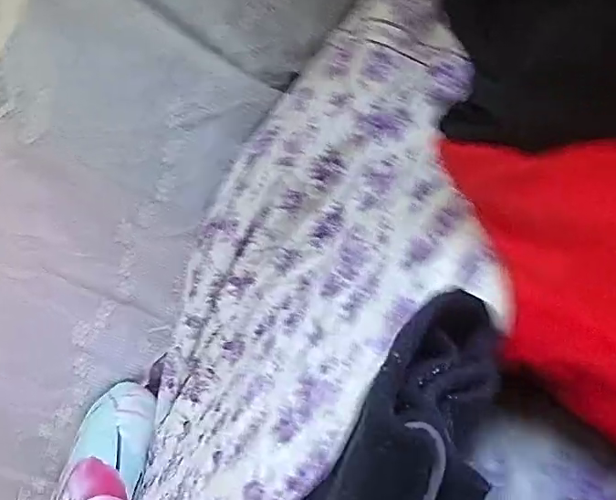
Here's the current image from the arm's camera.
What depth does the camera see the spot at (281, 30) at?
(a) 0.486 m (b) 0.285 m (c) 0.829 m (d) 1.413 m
c
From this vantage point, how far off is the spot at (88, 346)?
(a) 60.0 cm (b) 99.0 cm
b
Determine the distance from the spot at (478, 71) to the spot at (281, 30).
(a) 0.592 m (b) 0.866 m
a
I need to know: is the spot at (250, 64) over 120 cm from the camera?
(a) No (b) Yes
a
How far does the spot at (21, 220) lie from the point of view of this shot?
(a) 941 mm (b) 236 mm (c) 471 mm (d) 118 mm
a
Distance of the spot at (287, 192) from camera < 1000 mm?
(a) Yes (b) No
a
